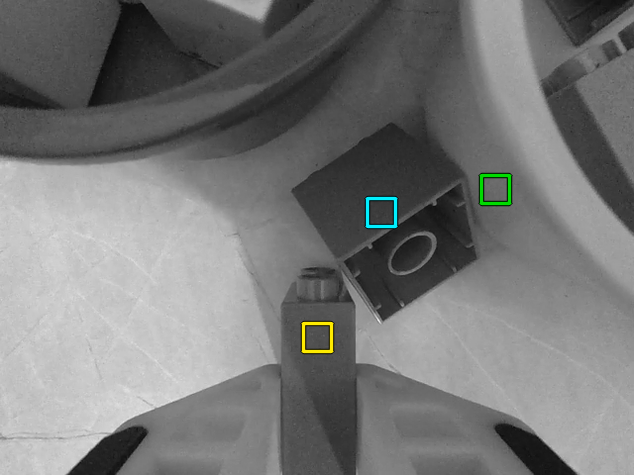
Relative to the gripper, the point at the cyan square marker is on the right.
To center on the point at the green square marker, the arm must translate right.
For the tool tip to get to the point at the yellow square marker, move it 0.000m left, 0.020m up and 0.006m back.
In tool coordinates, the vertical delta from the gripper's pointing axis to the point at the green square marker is 0.050m up.
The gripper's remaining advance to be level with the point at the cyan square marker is 0.010m.
